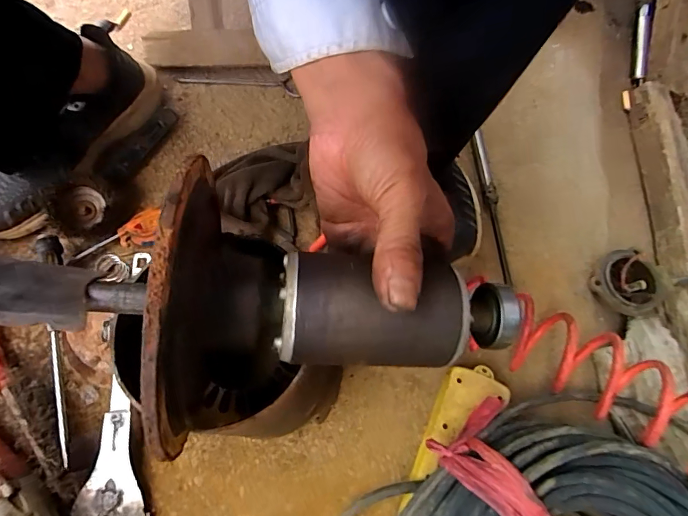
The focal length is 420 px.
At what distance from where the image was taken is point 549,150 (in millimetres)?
495

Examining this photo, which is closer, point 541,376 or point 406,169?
point 406,169

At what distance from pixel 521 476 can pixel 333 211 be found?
0.764 ft

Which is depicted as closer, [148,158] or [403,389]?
[403,389]

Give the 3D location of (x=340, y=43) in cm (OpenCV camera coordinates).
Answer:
(-0.2, -12.0, 23.3)

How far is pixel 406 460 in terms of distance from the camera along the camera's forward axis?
38.9 centimetres

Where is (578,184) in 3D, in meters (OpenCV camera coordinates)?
(0.269, -0.084, 0.480)

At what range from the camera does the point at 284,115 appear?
0.547m

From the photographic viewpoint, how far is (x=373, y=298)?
0.676 ft

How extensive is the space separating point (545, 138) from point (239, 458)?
487 mm

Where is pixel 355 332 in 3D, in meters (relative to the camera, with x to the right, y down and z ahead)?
(0.005, 0.036, 0.202)

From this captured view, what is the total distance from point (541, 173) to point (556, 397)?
25.0 centimetres

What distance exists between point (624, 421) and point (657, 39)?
1.568ft

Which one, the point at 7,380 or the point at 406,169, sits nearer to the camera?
the point at 406,169

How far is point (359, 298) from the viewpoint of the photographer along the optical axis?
205 millimetres

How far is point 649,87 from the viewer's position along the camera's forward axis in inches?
20.27

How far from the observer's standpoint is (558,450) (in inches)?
12.56

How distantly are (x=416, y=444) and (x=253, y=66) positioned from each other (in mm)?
509

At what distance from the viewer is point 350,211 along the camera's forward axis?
10.46 inches

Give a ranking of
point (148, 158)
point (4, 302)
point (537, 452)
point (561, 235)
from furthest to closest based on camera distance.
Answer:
point (148, 158) → point (561, 235) → point (537, 452) → point (4, 302)

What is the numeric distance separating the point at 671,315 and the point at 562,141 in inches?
8.80

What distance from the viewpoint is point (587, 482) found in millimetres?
304

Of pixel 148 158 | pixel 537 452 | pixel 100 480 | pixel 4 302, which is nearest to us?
pixel 4 302
